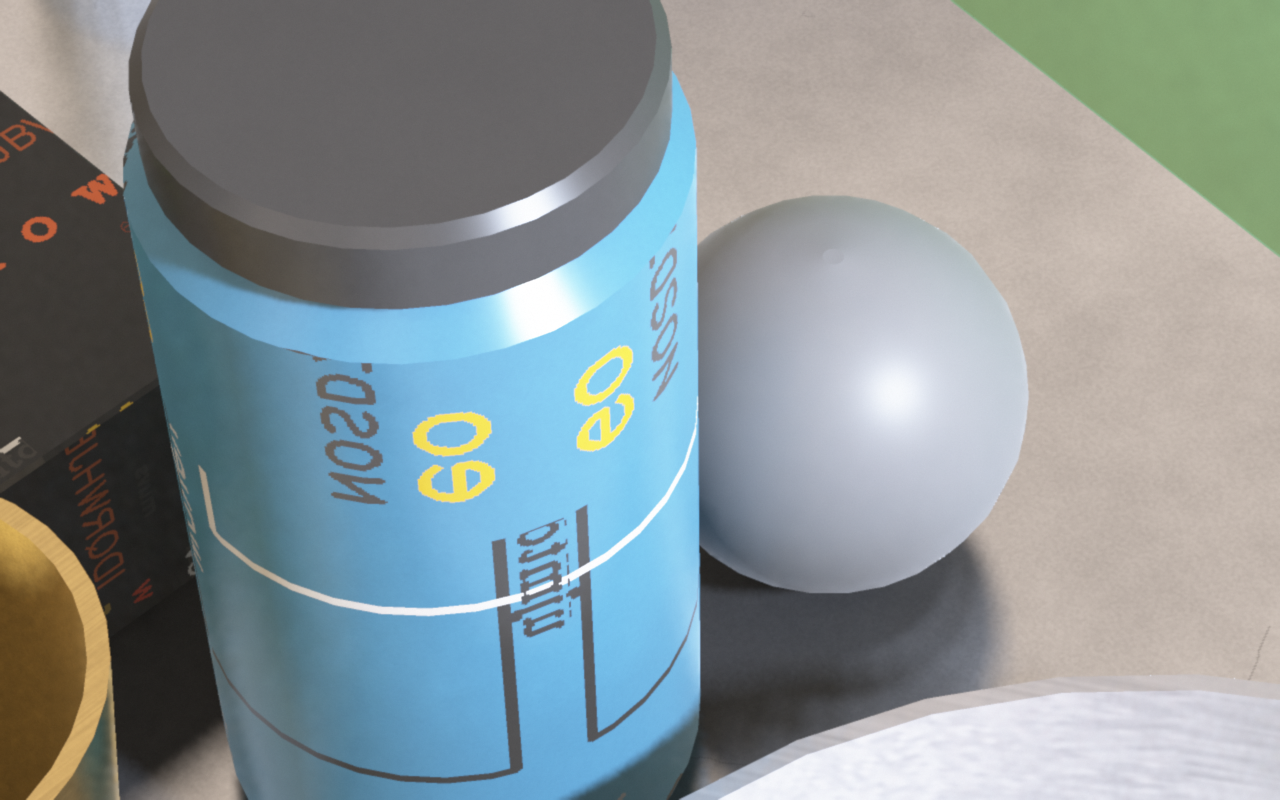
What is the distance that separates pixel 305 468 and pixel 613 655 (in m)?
0.067

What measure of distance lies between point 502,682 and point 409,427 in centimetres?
5.9

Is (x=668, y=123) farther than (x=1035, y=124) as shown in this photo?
No

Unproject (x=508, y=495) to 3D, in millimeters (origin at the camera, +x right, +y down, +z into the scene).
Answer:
(-18, 13, 454)

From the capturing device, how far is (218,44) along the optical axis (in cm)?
44.2

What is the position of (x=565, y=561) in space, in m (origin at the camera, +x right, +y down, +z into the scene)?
(-0.011, 0.023, 0.470)

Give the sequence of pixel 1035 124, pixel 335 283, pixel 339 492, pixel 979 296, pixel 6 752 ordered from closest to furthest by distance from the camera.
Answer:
pixel 335 283 → pixel 339 492 → pixel 6 752 → pixel 979 296 → pixel 1035 124

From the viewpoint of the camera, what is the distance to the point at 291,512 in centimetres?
46.0

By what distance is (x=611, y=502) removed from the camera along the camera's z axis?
1.537ft

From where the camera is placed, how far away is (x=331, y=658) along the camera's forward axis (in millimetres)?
483

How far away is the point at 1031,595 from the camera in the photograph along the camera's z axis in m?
0.573

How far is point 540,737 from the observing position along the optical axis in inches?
19.61

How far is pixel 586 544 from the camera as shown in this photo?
471 millimetres

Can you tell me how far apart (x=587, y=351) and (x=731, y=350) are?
9.2cm

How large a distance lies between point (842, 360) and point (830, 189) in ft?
0.384

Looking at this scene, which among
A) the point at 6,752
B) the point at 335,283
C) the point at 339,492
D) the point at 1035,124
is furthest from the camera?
the point at 1035,124

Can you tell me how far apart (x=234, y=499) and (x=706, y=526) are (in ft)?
0.340

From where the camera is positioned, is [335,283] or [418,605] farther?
[418,605]

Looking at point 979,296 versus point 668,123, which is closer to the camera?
point 668,123

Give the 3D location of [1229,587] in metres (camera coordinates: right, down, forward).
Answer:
(0.101, 0.032, 0.573)

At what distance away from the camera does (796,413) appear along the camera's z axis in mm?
527

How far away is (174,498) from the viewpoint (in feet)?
1.839

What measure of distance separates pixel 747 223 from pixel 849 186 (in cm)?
9.4
